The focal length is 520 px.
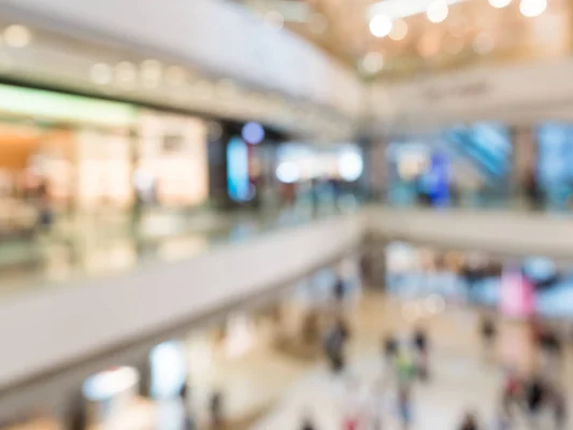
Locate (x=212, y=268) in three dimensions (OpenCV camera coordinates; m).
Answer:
(-0.98, 0.71, 6.89)

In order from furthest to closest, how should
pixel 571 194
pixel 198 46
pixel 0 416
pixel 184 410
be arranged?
pixel 571 194 → pixel 184 410 → pixel 198 46 → pixel 0 416

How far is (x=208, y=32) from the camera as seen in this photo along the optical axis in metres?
6.79

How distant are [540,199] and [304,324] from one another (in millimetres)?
6334

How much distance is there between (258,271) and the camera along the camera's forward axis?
8021mm

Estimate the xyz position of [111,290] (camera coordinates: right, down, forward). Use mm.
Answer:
(-1775, 767, 5256)

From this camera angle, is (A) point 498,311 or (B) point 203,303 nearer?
(B) point 203,303

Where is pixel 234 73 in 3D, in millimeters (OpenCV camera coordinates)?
(-751, -2055, 7555)

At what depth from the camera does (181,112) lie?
1154cm

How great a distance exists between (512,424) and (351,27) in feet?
32.4

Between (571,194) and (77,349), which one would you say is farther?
(571,194)

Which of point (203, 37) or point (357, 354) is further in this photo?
point (357, 354)

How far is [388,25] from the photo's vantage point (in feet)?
41.8

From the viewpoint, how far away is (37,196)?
7.83 metres

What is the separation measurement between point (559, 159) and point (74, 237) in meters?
13.9

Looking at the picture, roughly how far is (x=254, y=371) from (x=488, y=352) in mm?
5175

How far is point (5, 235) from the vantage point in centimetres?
472

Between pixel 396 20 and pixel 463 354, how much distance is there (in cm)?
793

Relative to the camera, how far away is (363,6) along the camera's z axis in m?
12.3

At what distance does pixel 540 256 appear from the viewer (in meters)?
11.4

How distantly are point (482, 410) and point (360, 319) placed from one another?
5.57 metres

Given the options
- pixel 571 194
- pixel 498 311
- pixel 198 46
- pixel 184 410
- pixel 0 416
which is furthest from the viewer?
pixel 498 311

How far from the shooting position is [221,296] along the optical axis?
23.5ft
